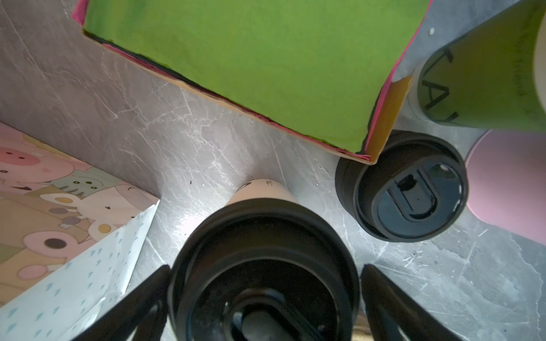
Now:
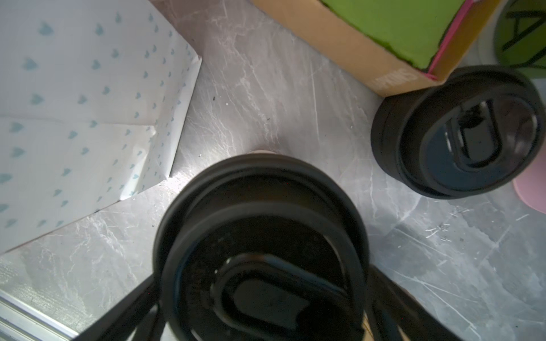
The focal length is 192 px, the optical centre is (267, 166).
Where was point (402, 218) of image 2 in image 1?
[379, 254]
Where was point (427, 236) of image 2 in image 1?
[405, 265]
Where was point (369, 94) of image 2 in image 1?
[327, 155]
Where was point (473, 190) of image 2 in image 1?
[425, 235]
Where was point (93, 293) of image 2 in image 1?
out of view
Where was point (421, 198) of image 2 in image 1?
hidden
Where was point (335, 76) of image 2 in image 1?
[294, 146]
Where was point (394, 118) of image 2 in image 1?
[348, 181]
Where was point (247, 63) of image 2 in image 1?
[216, 148]
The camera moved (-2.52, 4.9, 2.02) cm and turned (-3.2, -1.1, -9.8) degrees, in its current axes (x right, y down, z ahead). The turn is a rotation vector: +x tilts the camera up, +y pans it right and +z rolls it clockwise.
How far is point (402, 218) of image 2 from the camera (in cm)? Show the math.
Same point in image 1: (379, 254)
Lens distortion: small, but non-square pixels can throw off triangulation
Depth by eye ~ 19.2 cm
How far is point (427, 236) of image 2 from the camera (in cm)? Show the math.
Same point in image 1: (405, 265)
Lens distortion: small, but non-square pixels can throw off triangulation
Depth by eye ~ 19.6 cm
